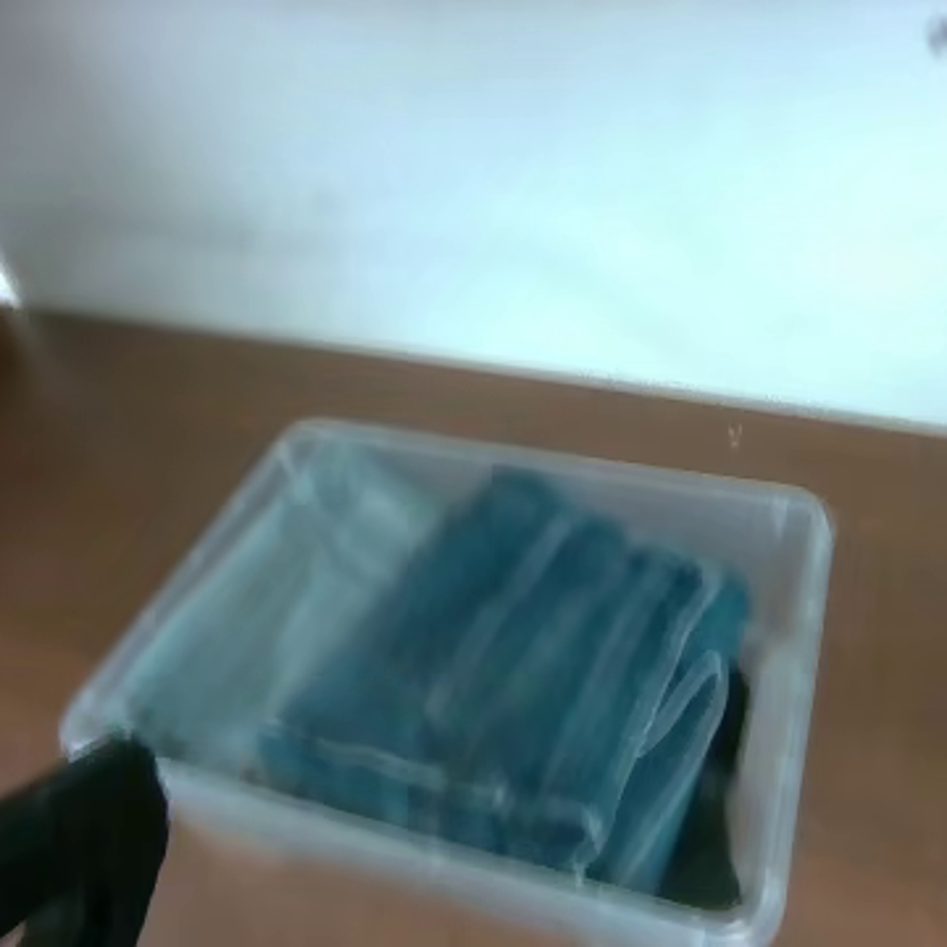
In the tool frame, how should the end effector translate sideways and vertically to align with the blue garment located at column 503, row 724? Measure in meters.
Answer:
Move 0.038 m left and 0.250 m down.
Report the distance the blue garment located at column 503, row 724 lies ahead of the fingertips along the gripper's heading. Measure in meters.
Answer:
Estimated 0.296 m.
